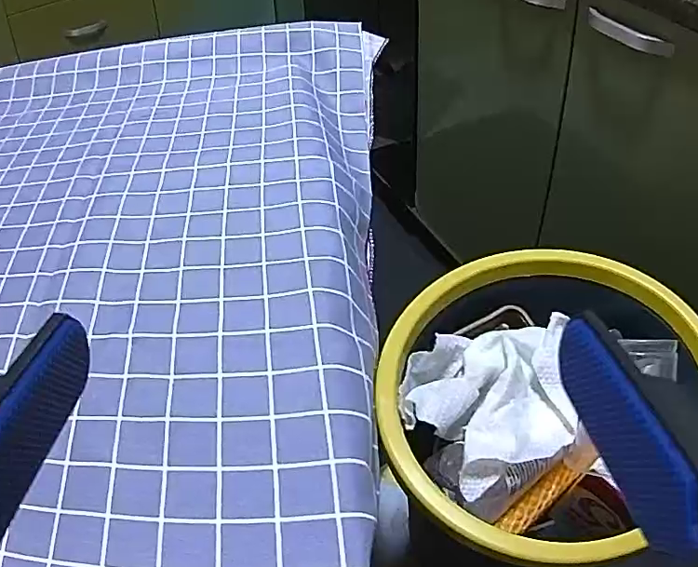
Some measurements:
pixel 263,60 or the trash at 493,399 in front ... trash at 493,399
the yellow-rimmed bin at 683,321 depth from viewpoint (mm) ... 348
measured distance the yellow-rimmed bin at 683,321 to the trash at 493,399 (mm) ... 144
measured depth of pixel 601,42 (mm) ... 623
